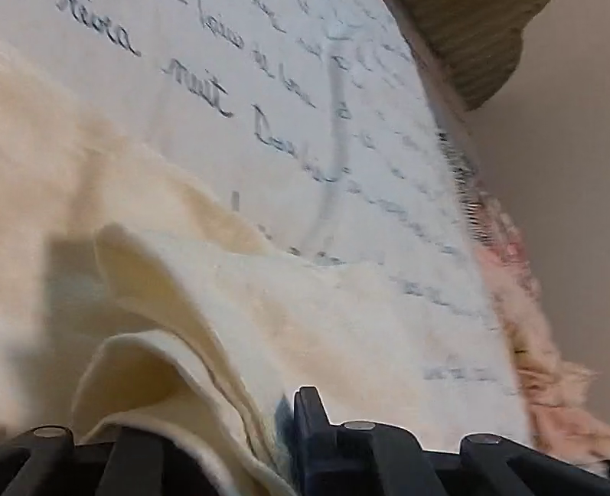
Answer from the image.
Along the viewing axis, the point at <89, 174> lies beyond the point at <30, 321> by 3 centimetres.
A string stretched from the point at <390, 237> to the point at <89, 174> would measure 31 centimetres.
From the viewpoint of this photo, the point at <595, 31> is 198 centimetres away.
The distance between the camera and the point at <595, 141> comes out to 206 centimetres.
